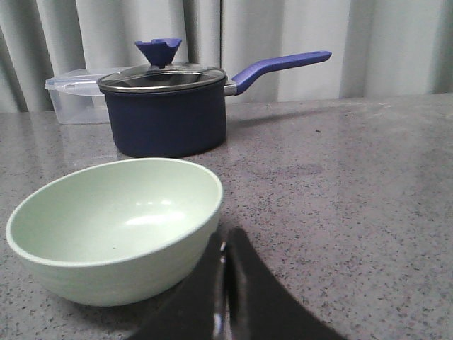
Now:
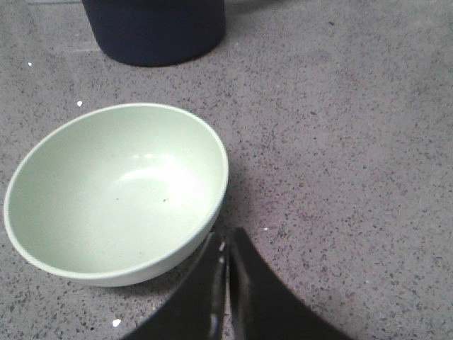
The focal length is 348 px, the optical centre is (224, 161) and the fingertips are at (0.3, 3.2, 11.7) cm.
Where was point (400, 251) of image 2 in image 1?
[404, 288]
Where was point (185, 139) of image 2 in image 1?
[186, 188]
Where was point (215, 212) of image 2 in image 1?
[211, 217]
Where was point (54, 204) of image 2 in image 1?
[52, 240]
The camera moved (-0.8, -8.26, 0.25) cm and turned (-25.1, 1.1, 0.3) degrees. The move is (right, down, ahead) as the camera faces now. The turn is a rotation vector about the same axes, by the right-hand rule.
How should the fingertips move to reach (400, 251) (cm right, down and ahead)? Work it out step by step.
Same point in image 1: (404, 288)
Lens distortion: small
Corrected for the turn = (404, 288) rotated by (25.1, -1.1, -0.3) degrees = (386, 129)
Shift in y = 129 - 251 = -122 px
Pixels from centre = 129 - 161 = -32 px
Depth = (focal length × move down - pixels from centre × move ahead) / shift = (348 × (-8.26) - (-32) × 0.25) / (-122) = (-2874.48 - (-8)) / (-122) = -2866.48 / (-122) = 23.5 cm
Right of the camera = (x - centre x) × depth / focal length = (400 - 224) × 23.5 / 348 = 11.9 cm
Down from the camera = (y - centre y) × depth / focal length = (251 - 161) × 23.5 / 348 = 6.1 cm
Offset = (right, down, depth) - fingertips = (11.9, 6.1, 23.5) - (0.3, 3.2, 11.7) = (11.6, 2.9, 11.8) cm
Between the fingers? no
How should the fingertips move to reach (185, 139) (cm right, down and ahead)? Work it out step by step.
Same point in image 1: (186, 188)
Lens distortion: small
Corrected for the turn = (186, 188) rotated by (25.1, -1.1, -0.3) degrees = (176, 30)
Shift in y = 30 - 139 = -109 px
Pixels from centre = 30 - 161 = -131 px
Depth = (focal length × move down - pixels from centre × move ahead) / shift = (348 × (-8.26) - (-131) × 0.25) / (-109) = (-2874.48 - (-32.75)) / (-109) = -2841.73 / (-109) = 26.1 cm
Right of the camera = (x - centre x) × depth / focal length = (185 - 224) × 26.1 / 348 = -2.9 cm
Down from the camera = (y - centre y) × depth / focal length = (139 - 161) × 26.1 / 348 = -1.7 cm
Offset = (right, down, depth) - fingertips = (-2.9, -1.7, 26.1) - (0.3, 3.2, 11.7) = (-3.2, -4.9, 14.4) cm
Between the fingers? no
